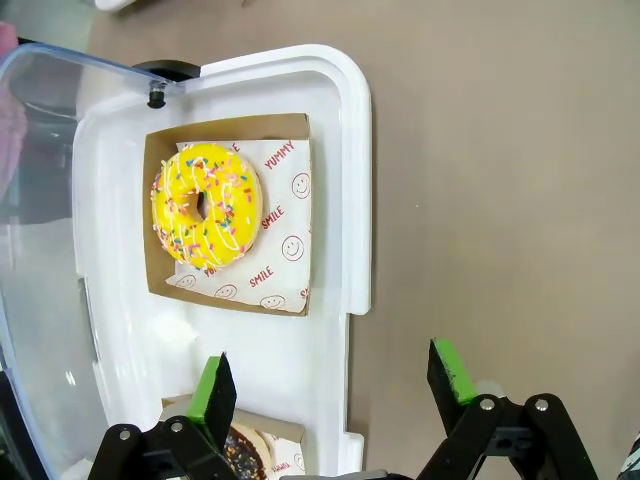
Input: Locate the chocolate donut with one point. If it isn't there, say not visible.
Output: (249, 458)
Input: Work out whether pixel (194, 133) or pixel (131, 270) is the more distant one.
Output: pixel (131, 270)
